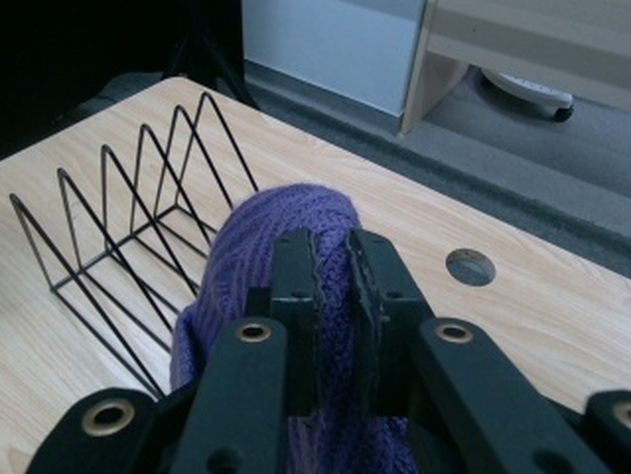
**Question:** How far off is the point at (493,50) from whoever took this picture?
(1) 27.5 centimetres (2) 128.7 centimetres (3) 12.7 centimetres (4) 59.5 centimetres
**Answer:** (2)

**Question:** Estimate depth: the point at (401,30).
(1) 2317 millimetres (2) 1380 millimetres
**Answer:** (2)

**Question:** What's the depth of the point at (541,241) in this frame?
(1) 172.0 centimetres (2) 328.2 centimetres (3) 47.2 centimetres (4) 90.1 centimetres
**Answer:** (3)

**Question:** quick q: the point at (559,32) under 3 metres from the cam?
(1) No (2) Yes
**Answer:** (2)

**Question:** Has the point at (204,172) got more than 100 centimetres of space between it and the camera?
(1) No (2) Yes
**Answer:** (1)

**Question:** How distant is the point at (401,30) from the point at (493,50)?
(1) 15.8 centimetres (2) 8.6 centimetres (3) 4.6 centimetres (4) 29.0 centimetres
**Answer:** (4)

